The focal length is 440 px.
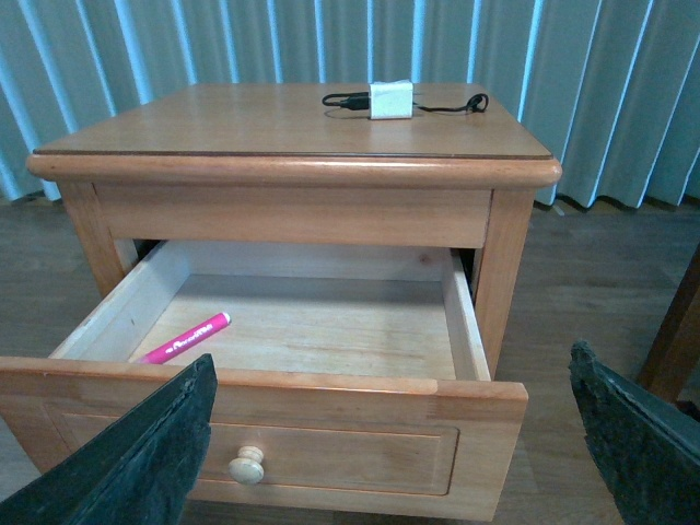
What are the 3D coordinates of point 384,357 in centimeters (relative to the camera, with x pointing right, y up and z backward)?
(3.4, -9.1, -44.5)

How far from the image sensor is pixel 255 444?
31.0cm

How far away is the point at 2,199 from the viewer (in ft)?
5.31

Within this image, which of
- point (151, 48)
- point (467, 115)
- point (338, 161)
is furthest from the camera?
point (151, 48)

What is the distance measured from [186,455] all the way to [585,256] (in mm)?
1367

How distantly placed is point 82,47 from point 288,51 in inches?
24.10

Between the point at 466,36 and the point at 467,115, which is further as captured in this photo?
the point at 466,36

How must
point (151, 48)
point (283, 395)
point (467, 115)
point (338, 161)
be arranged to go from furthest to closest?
1. point (151, 48)
2. point (467, 115)
3. point (338, 161)
4. point (283, 395)

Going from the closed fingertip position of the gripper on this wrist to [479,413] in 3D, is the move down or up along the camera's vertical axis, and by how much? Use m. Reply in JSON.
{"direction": "down", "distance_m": 0.069}

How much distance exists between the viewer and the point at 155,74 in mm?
1363

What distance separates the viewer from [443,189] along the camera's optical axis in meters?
0.39

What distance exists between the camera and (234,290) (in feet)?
1.80

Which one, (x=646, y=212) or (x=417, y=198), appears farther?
(x=646, y=212)

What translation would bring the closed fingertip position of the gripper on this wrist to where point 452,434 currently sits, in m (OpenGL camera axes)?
(0.059, -0.087, -0.185)

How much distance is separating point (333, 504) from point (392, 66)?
134.3 cm

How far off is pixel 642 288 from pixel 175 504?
1.29 metres

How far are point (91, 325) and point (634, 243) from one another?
56.95 inches

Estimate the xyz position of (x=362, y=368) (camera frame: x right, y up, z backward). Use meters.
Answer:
(0.012, -0.099, -0.432)

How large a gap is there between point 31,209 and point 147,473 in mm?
1848

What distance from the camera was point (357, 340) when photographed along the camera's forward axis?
46.7 cm

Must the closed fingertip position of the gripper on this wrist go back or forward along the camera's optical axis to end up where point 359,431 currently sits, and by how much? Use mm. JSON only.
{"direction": "forward", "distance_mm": 192}

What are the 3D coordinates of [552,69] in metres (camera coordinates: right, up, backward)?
(0.636, 0.625, -1.359)

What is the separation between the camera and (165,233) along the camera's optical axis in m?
0.44

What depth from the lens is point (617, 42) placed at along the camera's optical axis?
130.4 centimetres

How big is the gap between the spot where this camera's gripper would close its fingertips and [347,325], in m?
0.39

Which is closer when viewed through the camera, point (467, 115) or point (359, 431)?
point (359, 431)

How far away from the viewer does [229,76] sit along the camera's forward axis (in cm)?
136.3
